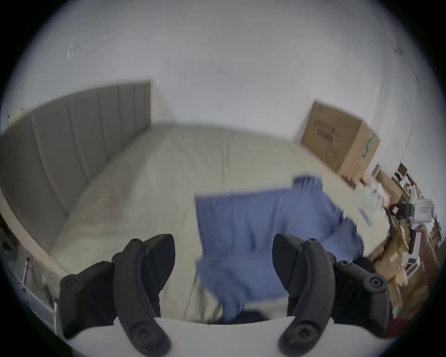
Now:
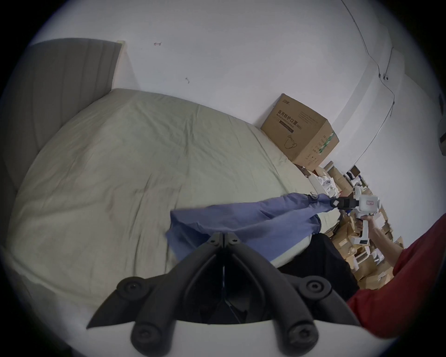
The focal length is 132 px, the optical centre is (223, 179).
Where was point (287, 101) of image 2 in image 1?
[320, 108]
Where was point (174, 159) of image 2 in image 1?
[211, 189]
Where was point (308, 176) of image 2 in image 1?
[354, 187]
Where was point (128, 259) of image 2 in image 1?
hidden
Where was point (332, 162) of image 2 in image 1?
[378, 165]
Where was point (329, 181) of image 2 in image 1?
[375, 190]
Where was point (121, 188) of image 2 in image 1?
[162, 218]
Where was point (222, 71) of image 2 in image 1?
[249, 91]
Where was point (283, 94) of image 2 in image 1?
[315, 101]
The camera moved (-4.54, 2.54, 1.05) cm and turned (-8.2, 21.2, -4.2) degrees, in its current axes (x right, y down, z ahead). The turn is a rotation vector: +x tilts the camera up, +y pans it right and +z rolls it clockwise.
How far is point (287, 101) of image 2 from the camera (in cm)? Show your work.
Same point in image 1: (320, 108)
Lens distortion: too large to triangulate
Estimated depth ≈ 109.2 cm
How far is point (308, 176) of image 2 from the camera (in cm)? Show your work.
Same point in image 1: (354, 187)
Lens distortion: too large to triangulate
Estimated depth ≈ 103.2 cm
